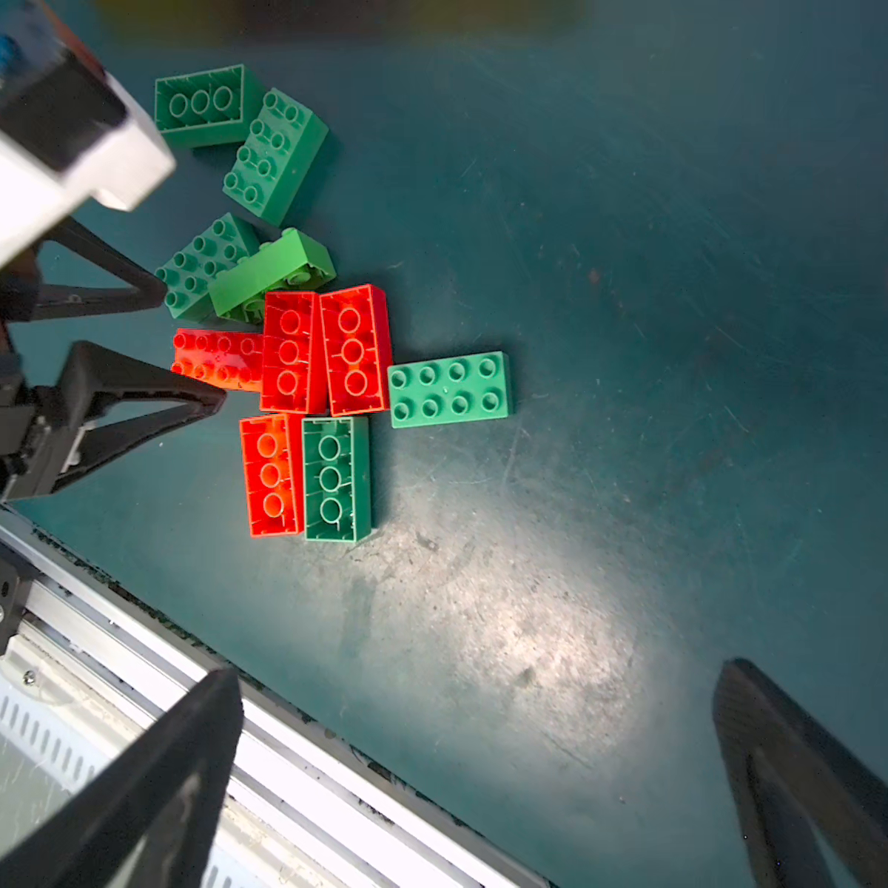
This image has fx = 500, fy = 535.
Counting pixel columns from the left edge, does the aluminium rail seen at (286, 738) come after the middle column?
No
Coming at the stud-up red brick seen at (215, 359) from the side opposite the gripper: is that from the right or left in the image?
Left
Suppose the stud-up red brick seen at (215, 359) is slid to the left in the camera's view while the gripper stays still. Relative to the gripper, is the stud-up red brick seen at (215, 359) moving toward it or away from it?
Away from it
